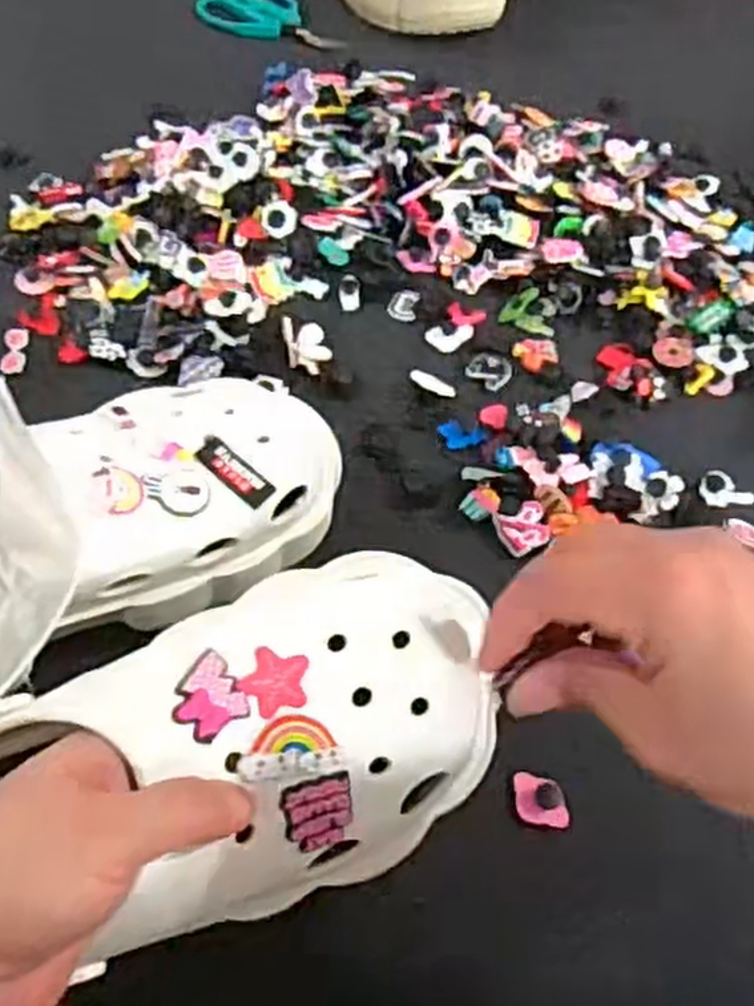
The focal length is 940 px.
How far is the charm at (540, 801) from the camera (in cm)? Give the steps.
Endpoints: (533, 774), (534, 828)
Physical span ≈ 2.4 cm
Span in pixels = √((534 − 533)² + (828 − 774)²) = 54 px
Distance from the camera = focal length × physical span / span in pixels = 940 × 2.4 / 54 = 41.8 cm
